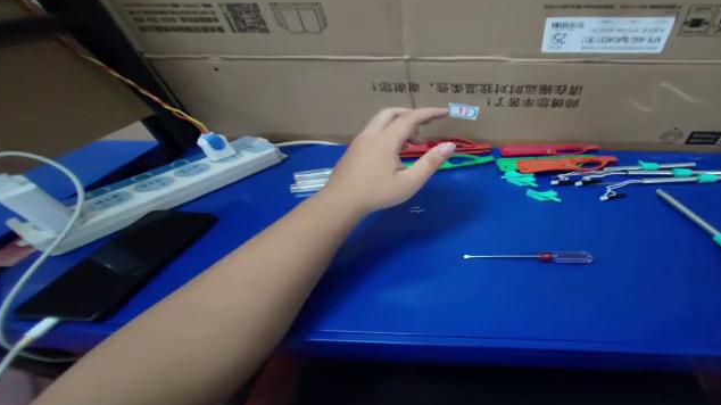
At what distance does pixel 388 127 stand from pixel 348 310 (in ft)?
0.74

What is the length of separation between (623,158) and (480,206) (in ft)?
0.82

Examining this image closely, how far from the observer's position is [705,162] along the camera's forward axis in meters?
0.41

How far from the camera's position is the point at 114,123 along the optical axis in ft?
1.92

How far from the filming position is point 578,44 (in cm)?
37.8

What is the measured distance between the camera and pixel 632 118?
435mm

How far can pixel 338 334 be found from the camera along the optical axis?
34.9 centimetres

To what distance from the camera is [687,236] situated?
1.001ft

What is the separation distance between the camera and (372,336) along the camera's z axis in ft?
1.12

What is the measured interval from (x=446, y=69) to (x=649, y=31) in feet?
0.81

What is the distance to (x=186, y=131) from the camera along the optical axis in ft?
2.24

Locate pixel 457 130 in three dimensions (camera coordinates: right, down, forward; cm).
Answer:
(15.4, -14.9, 55.6)

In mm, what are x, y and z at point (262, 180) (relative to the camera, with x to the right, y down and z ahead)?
(-131, -42, 599)

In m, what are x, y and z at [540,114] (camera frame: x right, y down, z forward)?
(0.258, -0.171, 0.481)

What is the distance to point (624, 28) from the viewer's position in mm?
348
